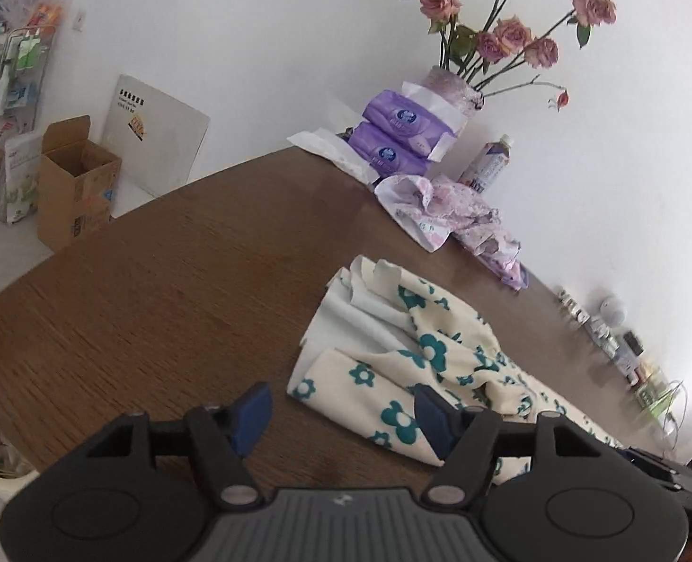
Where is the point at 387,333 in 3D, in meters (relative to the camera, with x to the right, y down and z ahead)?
(0.028, 0.035, 0.229)

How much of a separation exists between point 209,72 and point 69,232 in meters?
0.647

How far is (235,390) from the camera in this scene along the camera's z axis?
15.9 centimetres

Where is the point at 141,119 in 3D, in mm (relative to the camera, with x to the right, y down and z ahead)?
(-629, -515, 876)

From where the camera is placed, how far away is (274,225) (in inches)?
11.47

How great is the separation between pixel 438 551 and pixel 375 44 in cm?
86.4

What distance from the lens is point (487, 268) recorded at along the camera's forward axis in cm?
56.0

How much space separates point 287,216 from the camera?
315 millimetres

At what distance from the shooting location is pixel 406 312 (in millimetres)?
248

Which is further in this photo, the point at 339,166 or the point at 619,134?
the point at 619,134

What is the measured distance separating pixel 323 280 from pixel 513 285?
0.432 m

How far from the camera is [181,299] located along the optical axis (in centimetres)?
18.1

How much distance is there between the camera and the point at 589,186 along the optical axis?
681 millimetres

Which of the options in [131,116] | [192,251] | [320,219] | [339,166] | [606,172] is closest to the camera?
[192,251]

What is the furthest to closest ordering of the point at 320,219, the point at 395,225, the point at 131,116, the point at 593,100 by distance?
the point at 131,116 → the point at 593,100 → the point at 395,225 → the point at 320,219

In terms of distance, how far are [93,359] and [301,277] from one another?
158 millimetres

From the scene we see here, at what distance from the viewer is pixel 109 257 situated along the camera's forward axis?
171mm

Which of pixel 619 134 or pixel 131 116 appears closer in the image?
pixel 619 134

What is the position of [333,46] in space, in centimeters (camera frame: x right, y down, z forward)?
(-2.7, -55.6, 69.5)

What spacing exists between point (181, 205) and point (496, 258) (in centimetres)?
48.1

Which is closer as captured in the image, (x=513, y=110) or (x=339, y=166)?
(x=339, y=166)

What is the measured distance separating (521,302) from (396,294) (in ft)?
1.327

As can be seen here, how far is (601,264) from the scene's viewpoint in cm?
75.1
